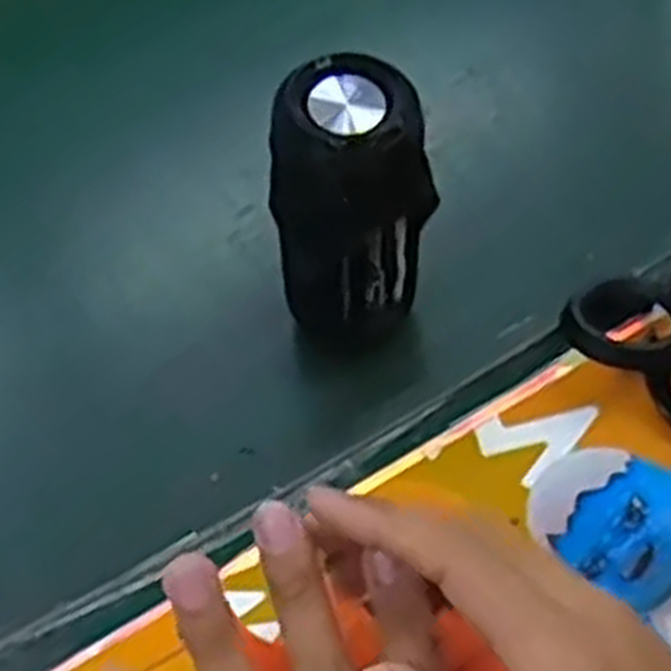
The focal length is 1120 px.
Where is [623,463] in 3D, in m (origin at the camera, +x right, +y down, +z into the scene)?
(0.127, 0.057, 0.499)

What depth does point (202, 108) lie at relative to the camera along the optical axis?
3.512ft

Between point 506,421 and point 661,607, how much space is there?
0.366 ft

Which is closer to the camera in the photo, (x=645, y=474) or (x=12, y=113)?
(x=645, y=474)

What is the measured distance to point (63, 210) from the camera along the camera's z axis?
3.554ft

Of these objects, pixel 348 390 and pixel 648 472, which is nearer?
pixel 648 472

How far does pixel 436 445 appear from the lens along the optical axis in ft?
1.69

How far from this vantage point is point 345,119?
1.547 ft

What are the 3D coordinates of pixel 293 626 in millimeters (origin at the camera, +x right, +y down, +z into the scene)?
(-14, 94, 367)

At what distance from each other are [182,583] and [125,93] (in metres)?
0.78

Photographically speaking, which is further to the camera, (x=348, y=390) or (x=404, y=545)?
(x=348, y=390)

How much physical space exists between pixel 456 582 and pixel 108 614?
17.5 centimetres

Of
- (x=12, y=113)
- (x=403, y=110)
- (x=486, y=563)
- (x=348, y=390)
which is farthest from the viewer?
(x=12, y=113)

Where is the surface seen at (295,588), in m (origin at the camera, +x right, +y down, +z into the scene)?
(-0.013, 0.083, 0.369)

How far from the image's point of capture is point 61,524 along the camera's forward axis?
50.7cm

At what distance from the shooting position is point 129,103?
105.9 cm

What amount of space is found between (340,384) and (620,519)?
15.8 centimetres

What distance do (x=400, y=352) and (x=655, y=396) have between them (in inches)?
5.49

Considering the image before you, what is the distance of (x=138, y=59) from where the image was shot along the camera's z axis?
1044 millimetres

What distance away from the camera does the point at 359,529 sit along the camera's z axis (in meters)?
0.36

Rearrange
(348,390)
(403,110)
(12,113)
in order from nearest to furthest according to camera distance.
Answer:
(403,110), (348,390), (12,113)

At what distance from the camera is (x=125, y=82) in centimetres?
105.1

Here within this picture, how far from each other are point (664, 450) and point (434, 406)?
0.10m
